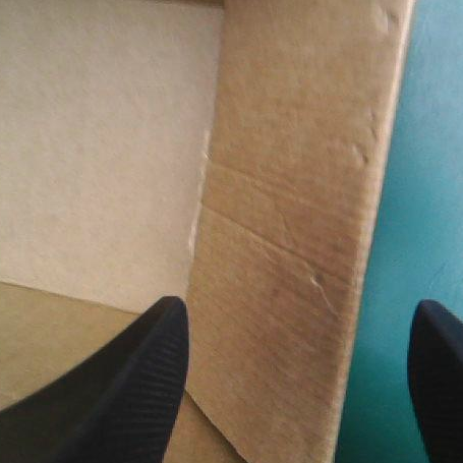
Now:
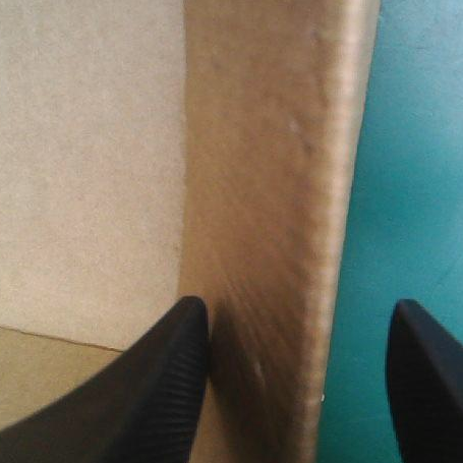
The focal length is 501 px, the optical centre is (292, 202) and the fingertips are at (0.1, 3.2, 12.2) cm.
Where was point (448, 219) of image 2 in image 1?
[439, 233]
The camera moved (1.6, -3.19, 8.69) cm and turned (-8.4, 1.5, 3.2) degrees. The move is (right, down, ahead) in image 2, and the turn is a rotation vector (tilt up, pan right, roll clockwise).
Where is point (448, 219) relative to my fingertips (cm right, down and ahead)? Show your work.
In image 1: (439, 233)
Lens distortion: small
Corrected for the turn = (439, 233) rotated by (8.4, -1.5, -3.2) degrees = (425, 152)
Shift in y = 152 - 219 = -67 px
Pixels from centre = 152 - 202 = -50 px
Depth = (focal length · move down - pixels from centre · move ahead) / shift = (501 · (-3.19) - (-50) · 8.69) / (-67) = (-1598.19 - (-434.5)) / (-67) = -1163.69 / (-67) = 17.4 cm
Right of the camera = (x - centre x) · depth / focal length = (448 - 292) · 17.4 / 501 = 5.4 cm
Down from the camera = (y - centre y) · depth / focal length = (219 - 202) · 17.4 / 501 = 0.6 cm
From the fingertips = (right, down, depth) - fingertips = (5.4, 0.6, 17.4) - (0.1, 3.2, 12.2) = (5.3, -2.6, 5.2) cm
Would the fingertips close on that exact spot? no
